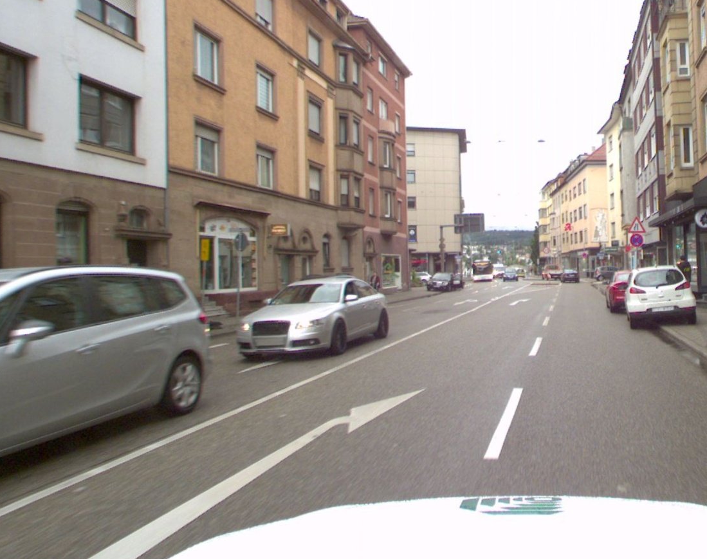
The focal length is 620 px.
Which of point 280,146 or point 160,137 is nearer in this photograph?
point 160,137

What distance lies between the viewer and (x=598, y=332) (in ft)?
45.9

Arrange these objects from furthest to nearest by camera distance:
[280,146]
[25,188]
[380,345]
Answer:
[280,146]
[25,188]
[380,345]

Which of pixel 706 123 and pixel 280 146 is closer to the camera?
pixel 706 123

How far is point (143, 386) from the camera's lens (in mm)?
6887

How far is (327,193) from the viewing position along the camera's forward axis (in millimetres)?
32939

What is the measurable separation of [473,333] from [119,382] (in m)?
9.87

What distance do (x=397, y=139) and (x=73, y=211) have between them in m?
30.3

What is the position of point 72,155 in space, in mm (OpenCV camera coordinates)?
(-6614, -3061, 17422)

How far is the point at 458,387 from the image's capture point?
8.00 meters

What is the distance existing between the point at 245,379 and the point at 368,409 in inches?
125

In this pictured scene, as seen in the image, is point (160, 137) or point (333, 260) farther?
point (333, 260)

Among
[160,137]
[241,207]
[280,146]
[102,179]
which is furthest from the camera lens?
[280,146]

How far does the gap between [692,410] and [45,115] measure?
15832 mm

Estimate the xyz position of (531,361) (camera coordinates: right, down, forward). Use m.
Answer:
(2.92, 1.32, 9.87)

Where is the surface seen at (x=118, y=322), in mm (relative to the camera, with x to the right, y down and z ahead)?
(-2132, 395, 6698)

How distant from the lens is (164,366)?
7.17 m

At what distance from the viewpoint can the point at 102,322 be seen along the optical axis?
256 inches

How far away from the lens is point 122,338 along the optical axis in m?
6.67

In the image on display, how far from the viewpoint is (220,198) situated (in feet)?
78.1

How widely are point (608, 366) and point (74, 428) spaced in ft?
22.6

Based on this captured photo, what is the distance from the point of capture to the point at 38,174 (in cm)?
1664

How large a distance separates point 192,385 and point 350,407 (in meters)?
1.80
